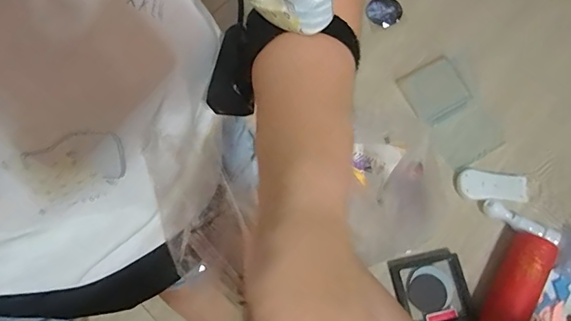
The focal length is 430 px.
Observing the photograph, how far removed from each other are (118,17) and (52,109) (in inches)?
2.72

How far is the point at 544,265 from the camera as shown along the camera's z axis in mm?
526

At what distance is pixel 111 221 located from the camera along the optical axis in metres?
0.319

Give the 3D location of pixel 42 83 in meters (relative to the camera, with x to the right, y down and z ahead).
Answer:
(-0.116, -0.037, 0.208)

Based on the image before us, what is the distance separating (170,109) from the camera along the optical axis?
0.254m

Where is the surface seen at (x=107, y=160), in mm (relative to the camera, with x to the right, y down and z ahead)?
(-115, 0, 280)

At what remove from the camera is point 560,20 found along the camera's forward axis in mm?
723

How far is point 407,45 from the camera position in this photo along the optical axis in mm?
688

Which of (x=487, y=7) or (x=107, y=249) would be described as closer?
(x=107, y=249)

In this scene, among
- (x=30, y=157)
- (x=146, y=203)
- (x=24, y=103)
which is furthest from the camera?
(x=146, y=203)

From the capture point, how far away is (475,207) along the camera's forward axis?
23.65 inches

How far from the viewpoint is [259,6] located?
257mm

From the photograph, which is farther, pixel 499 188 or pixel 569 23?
pixel 569 23

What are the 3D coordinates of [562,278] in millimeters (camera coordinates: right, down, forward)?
(370, 157, 557)

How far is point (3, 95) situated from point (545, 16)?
2.694ft

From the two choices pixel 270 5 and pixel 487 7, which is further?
pixel 487 7

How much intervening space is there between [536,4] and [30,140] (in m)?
0.813

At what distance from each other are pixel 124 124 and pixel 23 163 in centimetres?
6.2

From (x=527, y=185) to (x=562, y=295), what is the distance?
155 millimetres

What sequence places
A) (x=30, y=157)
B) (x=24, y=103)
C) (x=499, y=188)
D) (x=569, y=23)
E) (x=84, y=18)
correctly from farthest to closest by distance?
(x=569, y=23) > (x=499, y=188) > (x=30, y=157) > (x=24, y=103) > (x=84, y=18)

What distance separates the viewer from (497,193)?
59.4 centimetres

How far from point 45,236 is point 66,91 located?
0.152 metres

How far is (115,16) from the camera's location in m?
0.186
